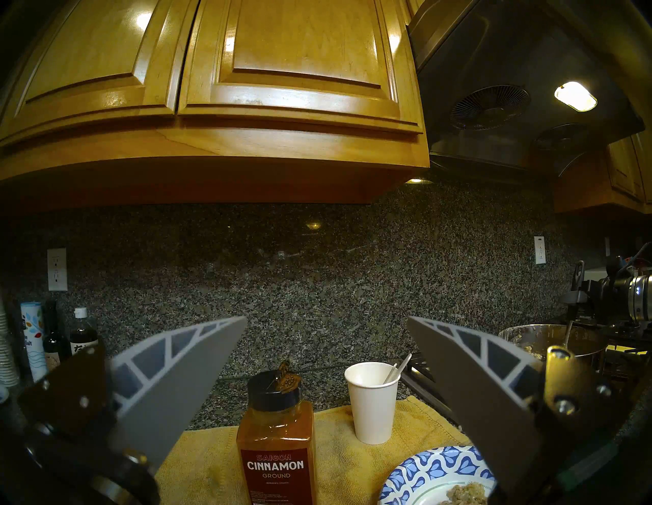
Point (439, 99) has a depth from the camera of 54.3 centimeters.
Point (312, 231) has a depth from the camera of 67.4 centimeters.
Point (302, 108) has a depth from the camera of 37.5 centimeters.
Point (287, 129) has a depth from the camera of 38.7 centimeters.
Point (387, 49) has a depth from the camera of 41.8 centimeters.
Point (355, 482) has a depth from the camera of 27.1 centimeters.
